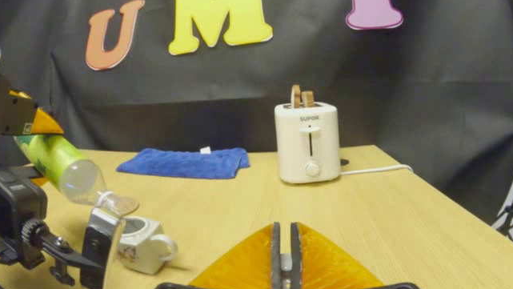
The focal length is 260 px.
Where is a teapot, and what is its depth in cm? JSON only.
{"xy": [144, 243], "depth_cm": 21.5}
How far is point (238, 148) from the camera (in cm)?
84.0
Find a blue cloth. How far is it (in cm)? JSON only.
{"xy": [184, 162], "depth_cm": 67.3}
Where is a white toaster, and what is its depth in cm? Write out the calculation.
Position in the image: (307, 141)
Edge pixels: (277, 144), (339, 140)
Size in the image = √((339 − 277)² + (144 − 140)²) = 62 px
True size ≈ 12.3 cm
Depth = focal length × true size ÷ size in the image = 260 × 12.3 ÷ 62 = 51.6 cm
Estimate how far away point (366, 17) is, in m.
0.659
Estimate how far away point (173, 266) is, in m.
0.245
